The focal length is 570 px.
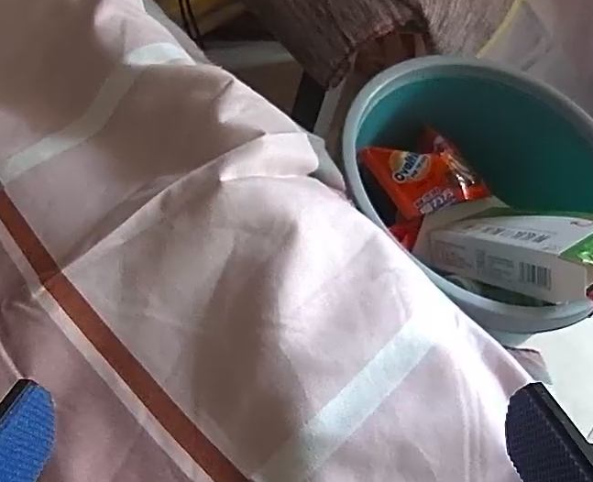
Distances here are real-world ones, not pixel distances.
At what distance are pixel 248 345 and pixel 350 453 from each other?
5.8 cm

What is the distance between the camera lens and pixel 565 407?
2.437 ft

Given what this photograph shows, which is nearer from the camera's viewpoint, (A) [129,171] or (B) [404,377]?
(B) [404,377]

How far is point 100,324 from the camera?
0.726 ft

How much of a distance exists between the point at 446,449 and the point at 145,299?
0.451ft

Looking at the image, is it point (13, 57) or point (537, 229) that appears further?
point (537, 229)

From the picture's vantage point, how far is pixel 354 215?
267mm

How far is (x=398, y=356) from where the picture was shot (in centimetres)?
22.7

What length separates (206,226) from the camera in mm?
232

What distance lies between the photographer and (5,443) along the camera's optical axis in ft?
0.28

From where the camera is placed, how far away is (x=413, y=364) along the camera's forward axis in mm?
227

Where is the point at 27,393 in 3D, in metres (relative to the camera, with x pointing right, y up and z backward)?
(-0.052, -0.030, -0.097)

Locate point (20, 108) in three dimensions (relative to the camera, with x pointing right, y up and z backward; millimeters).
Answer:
(-154, 74, -283)

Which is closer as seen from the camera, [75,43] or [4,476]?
[4,476]

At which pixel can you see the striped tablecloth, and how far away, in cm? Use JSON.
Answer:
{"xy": [18, 190], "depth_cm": 25.6}

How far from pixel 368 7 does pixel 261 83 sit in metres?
0.60

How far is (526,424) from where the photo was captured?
0.332 feet

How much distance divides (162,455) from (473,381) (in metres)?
0.13
